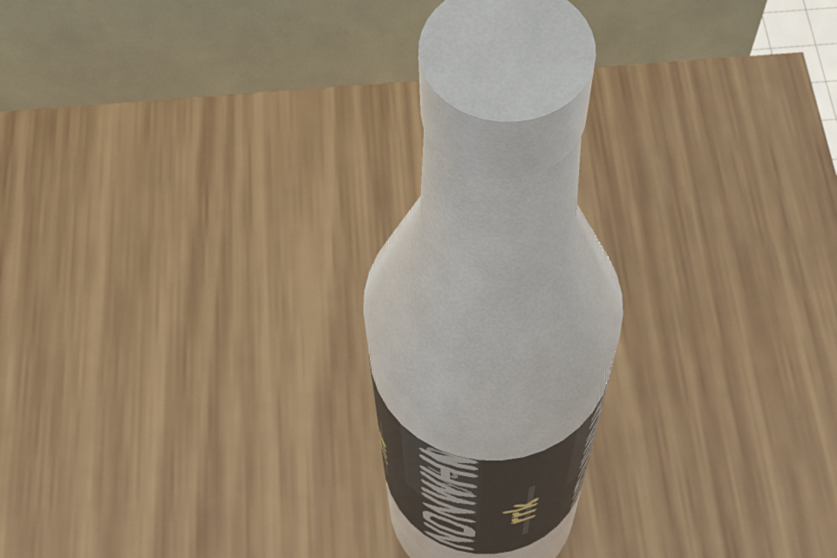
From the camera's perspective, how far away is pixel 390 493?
1.272ft

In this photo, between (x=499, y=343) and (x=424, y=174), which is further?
(x=499, y=343)

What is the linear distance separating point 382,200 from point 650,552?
15.8 cm

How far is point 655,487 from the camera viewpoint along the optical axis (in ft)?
1.40

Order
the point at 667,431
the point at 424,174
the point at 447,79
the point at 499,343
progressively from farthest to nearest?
the point at 667,431 > the point at 499,343 > the point at 424,174 > the point at 447,79

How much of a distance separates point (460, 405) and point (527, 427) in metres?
0.02

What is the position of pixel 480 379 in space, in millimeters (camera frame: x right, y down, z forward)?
(13, 22, 281)

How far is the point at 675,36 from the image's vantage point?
60.4 cm

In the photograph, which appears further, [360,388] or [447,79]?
[360,388]

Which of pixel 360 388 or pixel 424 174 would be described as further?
pixel 360 388

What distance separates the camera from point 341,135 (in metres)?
0.49

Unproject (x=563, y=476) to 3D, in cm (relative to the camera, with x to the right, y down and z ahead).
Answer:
(3.7, 5.1, 33.9)

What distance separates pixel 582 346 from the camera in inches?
11.20

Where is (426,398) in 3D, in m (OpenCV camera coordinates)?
(0.002, 0.027, 0.291)

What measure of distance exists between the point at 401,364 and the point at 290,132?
223 millimetres

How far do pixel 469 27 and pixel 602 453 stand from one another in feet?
0.77

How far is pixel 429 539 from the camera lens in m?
0.38

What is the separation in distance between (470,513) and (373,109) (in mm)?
202

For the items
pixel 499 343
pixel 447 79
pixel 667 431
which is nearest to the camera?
pixel 447 79

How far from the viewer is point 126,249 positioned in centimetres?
47.3

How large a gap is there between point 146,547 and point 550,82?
10.16 inches

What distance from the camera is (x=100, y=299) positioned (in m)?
0.46

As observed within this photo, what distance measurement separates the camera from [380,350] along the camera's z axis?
29.6cm
